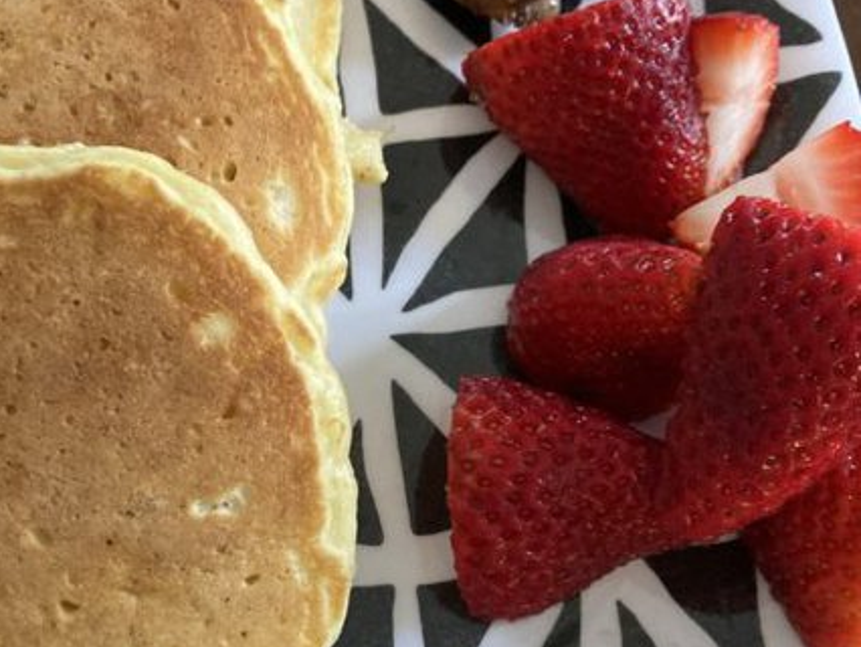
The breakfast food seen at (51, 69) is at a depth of 0.356 meters.
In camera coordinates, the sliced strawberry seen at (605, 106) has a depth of 0.375 meters.
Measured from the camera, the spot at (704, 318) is 0.356 meters away.
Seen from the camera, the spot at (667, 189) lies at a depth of 0.380 meters.
